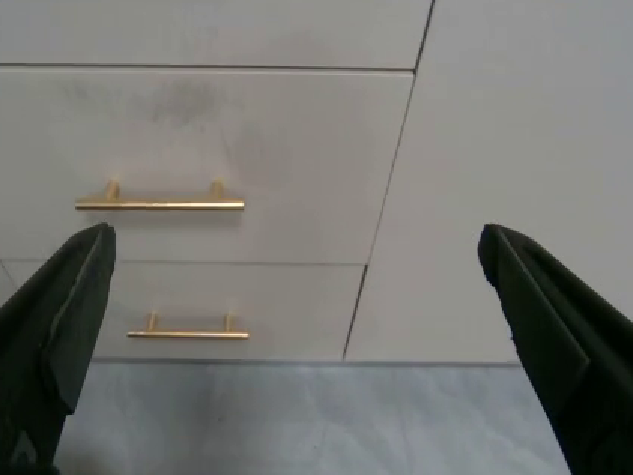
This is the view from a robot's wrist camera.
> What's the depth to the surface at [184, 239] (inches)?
20.0 inches, roughly.
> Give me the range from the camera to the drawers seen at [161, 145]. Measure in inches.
Approximately 16.0 inches.
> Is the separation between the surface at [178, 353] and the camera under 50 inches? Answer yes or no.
yes
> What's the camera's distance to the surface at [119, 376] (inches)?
The depth is 27.7 inches.
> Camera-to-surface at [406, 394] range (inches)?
It's about 28.8 inches away.
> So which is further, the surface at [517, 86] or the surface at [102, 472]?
The surface at [102, 472] is deeper.
